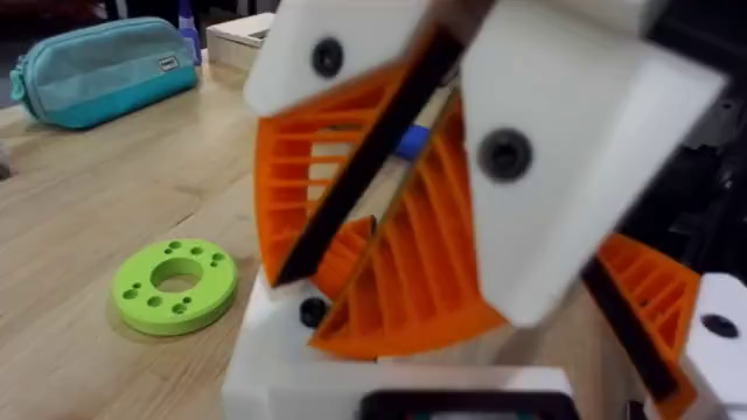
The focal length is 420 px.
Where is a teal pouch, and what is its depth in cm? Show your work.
Position in the image: (99, 70)
Edge pixels: (89, 27), (115, 116)
Span in the image = sqrt((115 - 89)^2 + (116 - 27)^2) = 93 px
Physical span: about 10.9 cm
Distance from the camera = focal length * physical span / span in the image = 420 * 10.9 / 93 = 49.2 cm
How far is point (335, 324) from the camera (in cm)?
14.1
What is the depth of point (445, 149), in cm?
11.3
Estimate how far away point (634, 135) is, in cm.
8.4
